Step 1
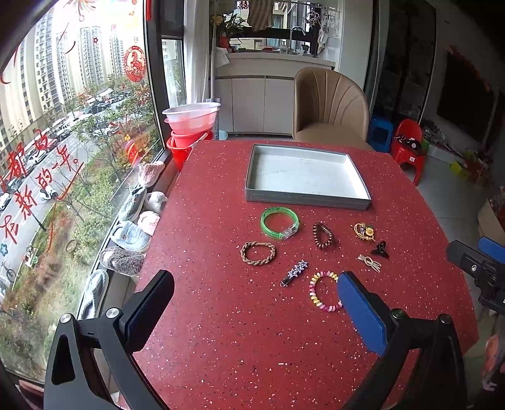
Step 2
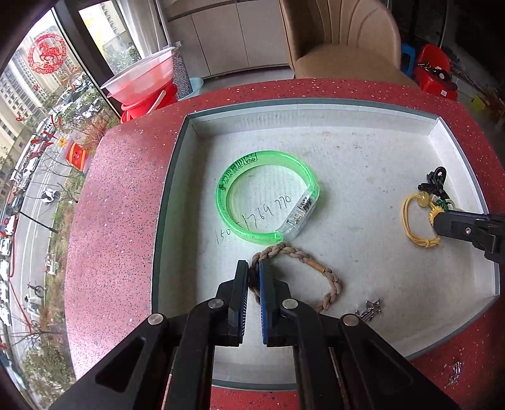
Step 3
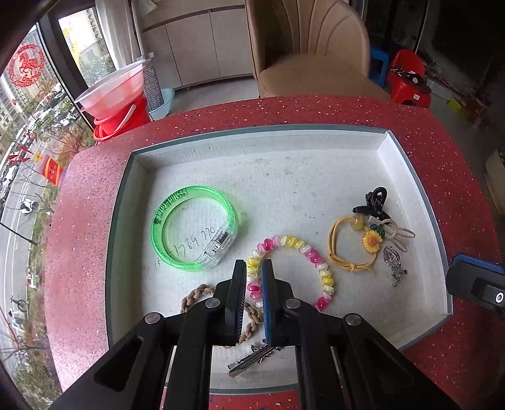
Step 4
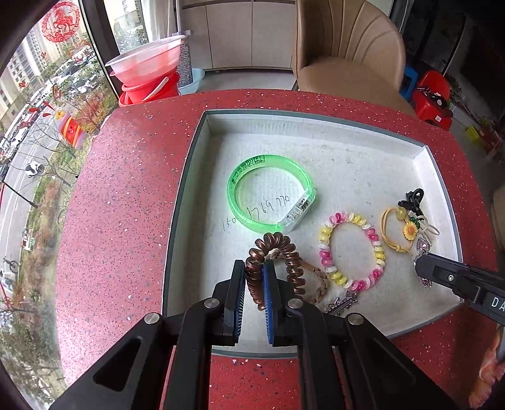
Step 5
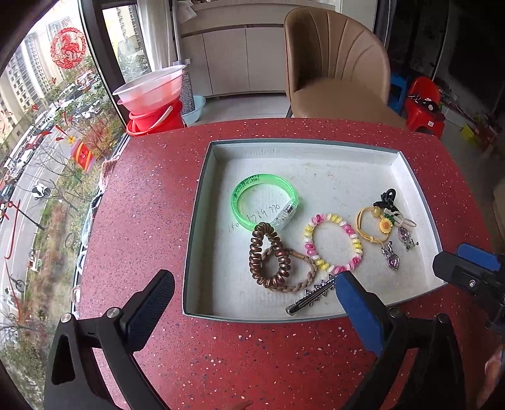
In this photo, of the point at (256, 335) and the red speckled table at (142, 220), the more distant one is the red speckled table at (142, 220).
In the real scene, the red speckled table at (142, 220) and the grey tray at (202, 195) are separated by ten centimetres, point to point.
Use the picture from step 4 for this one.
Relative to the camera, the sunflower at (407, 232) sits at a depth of sixteen centimetres.
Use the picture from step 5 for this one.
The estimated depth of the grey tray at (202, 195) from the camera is twenty-two centimetres.
